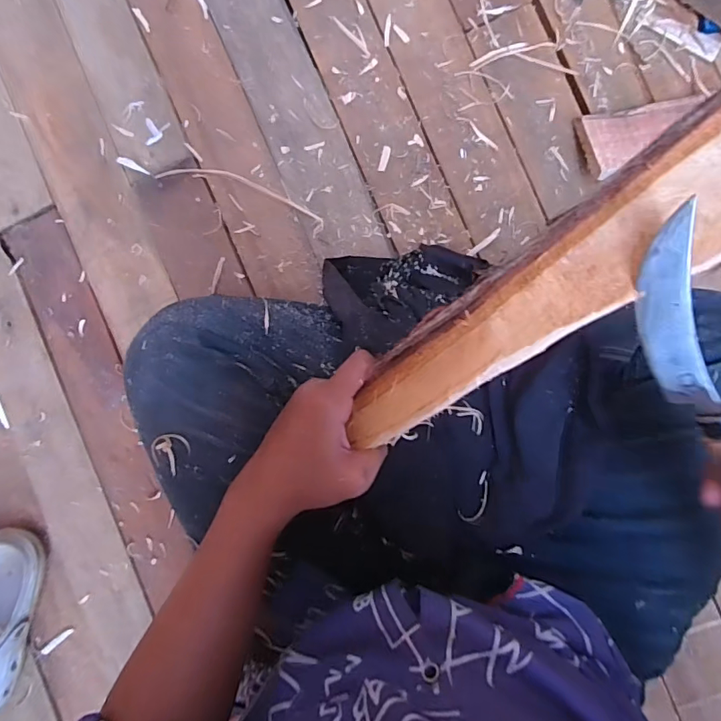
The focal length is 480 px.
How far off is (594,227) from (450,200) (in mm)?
337

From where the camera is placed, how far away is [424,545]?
0.419 m

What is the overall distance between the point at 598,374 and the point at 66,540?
671 mm

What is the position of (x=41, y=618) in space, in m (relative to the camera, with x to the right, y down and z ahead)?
(-0.427, 0.340, 0.666)

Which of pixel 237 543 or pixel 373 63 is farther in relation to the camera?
pixel 373 63

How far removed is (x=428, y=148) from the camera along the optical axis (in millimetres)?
563

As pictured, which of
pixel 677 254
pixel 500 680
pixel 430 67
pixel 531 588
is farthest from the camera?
pixel 430 67

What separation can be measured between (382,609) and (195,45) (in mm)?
653

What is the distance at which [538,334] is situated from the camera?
0.278 meters

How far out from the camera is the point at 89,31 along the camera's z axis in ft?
1.886

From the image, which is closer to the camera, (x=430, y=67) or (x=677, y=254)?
(x=677, y=254)

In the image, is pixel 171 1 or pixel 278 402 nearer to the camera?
pixel 278 402

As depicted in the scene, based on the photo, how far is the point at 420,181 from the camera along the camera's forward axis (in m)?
0.567

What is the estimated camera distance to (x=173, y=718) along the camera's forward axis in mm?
340

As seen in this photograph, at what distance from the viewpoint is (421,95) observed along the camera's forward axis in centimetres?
55.6

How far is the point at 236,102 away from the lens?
1.872 feet

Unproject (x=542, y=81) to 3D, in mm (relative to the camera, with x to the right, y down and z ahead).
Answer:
(214, -330, 541)

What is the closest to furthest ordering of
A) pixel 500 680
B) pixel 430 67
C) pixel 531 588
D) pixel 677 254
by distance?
pixel 677 254
pixel 500 680
pixel 531 588
pixel 430 67

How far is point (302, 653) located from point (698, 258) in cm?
37.0

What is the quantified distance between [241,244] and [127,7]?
343 millimetres

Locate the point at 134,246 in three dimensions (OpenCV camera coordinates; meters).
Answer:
(-0.295, -0.151, 0.604)

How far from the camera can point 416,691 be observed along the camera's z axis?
330 millimetres

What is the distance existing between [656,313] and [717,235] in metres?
0.045
